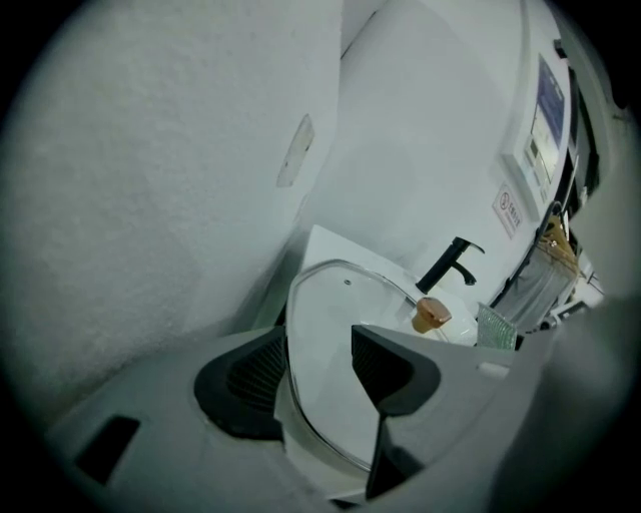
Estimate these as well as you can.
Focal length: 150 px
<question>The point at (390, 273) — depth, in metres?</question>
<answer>Roughly 0.368m.</answer>
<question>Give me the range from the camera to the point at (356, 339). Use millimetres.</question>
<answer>Somewhere near 87mm.</answer>
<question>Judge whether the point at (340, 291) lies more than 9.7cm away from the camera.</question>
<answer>yes</answer>
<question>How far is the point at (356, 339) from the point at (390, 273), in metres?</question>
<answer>My estimate is 0.321m.</answer>
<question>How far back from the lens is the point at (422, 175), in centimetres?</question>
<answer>Maybe 33.2cm.</answer>
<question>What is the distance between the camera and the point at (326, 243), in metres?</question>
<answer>Its depth is about 0.320m.</answer>
